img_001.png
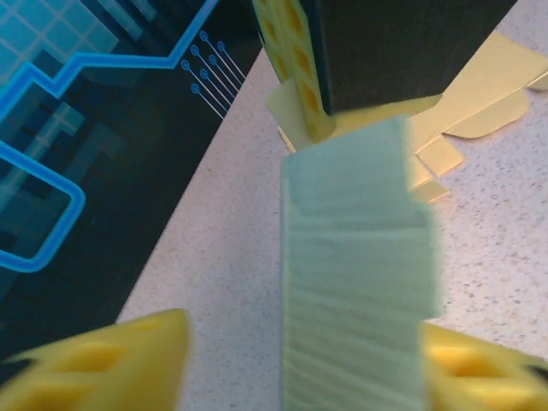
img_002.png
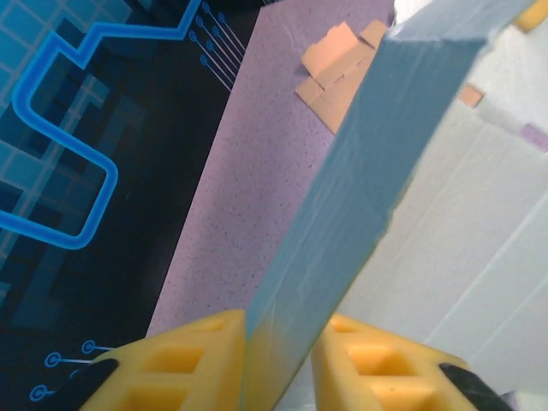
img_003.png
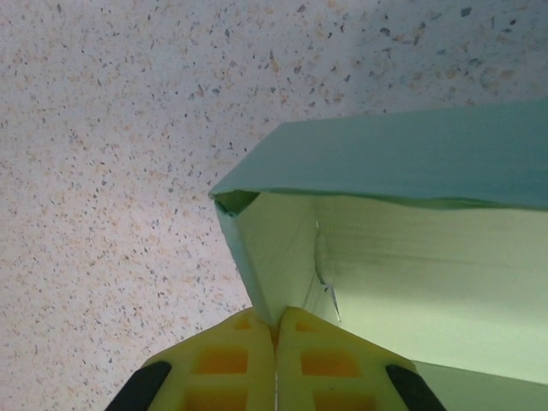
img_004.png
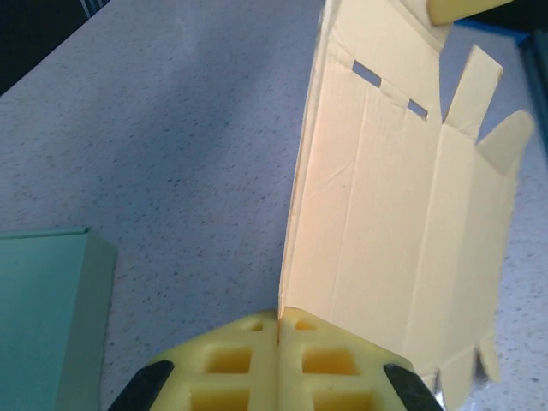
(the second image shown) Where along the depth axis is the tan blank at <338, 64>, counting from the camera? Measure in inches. About 21.9 inches.
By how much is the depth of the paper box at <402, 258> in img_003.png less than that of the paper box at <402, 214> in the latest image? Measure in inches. 1.9 inches.
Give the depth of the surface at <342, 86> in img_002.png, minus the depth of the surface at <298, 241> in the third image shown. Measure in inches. 16.9 inches.
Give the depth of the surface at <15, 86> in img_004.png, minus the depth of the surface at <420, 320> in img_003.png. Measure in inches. 12.0 inches.
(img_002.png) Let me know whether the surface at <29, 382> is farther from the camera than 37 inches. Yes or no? No.
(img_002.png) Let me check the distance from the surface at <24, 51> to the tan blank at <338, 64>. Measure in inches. About 17.2 inches.
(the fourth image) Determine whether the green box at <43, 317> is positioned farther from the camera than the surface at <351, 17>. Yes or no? Yes.
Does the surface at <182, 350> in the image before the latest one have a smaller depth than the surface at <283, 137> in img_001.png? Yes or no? Yes.
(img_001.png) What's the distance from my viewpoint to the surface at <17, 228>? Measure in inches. About 16.6 inches.
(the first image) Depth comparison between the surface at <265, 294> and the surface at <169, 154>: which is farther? The surface at <169, 154>.
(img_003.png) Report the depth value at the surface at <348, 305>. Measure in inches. About 5.2 inches.
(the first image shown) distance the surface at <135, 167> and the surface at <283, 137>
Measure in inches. About 9.6 inches.
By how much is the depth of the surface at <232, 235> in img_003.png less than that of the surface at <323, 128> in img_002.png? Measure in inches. 17.6 inches.
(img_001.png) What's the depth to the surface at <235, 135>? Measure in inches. About 24.6 inches.
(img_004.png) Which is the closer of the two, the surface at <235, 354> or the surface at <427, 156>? The surface at <235, 354>.
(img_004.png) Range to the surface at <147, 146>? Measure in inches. About 15.5 inches.
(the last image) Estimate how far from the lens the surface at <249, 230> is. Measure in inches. About 13.6 inches.
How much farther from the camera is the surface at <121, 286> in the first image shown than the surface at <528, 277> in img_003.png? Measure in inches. 17.0 inches.
